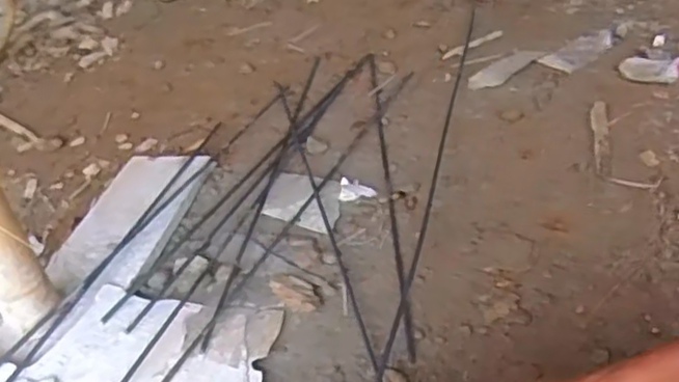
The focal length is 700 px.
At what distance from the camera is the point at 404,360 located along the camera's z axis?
0.795m

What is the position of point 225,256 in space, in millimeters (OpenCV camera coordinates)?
(-159, 92, 974)

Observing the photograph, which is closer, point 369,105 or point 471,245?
point 471,245

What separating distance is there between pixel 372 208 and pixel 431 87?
359 mm

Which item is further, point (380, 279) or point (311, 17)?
point (311, 17)

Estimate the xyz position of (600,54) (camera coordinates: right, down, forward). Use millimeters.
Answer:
(481, -252, 1282)

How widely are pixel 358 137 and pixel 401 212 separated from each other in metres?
0.202

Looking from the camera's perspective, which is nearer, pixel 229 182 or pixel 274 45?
pixel 229 182

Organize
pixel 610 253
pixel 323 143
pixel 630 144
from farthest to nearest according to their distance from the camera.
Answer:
1. pixel 323 143
2. pixel 630 144
3. pixel 610 253

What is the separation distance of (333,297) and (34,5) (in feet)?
4.392

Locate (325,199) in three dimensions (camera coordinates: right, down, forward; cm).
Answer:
(-2.1, 1.3, 104.6)

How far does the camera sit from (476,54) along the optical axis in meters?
1.359

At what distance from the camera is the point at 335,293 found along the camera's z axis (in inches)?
35.52

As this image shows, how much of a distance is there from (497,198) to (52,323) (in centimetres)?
62.8

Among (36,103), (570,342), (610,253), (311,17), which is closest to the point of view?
(570,342)

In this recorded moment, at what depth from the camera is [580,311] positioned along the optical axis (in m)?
0.831

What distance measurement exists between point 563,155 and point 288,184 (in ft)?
1.396

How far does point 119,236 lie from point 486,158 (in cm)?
56.7

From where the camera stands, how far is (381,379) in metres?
0.775

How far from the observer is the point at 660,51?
1.241 m

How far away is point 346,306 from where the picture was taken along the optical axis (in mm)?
880

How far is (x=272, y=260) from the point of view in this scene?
37.89 inches

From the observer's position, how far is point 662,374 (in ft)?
1.544
